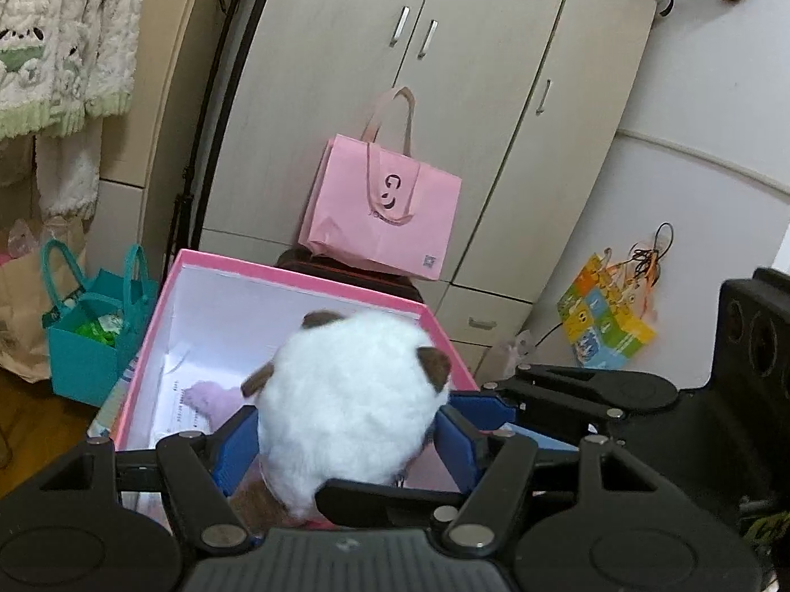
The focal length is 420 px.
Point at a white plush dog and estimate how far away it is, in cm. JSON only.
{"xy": [351, 395], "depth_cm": 13.3}
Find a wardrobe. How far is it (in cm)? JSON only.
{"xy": [517, 63], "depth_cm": 86.2}
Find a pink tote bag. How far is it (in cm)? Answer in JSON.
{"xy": [382, 209], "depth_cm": 90.3}
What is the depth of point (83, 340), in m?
0.720
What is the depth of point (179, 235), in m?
1.151
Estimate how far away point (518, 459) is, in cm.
8.6
